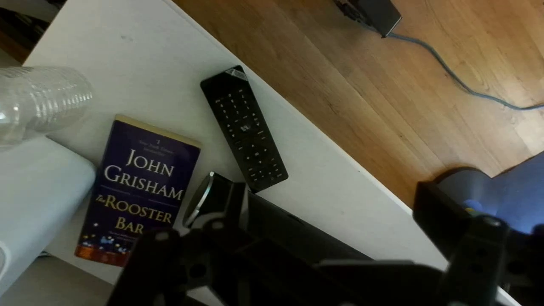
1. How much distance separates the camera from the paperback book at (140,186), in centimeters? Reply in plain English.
From where the picture was taken, the paperback book at (140,186) is about 38.6 cm away.
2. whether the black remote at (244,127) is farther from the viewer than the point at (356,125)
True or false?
false
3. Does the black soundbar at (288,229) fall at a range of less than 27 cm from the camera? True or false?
false
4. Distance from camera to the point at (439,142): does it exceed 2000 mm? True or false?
false
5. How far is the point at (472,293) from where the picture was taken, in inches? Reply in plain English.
From where the picture was taken, the point at (472,293) is about 2.9 in away.
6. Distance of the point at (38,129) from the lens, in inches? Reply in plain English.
The range from the camera to the point at (38,129) is 10.4 in.
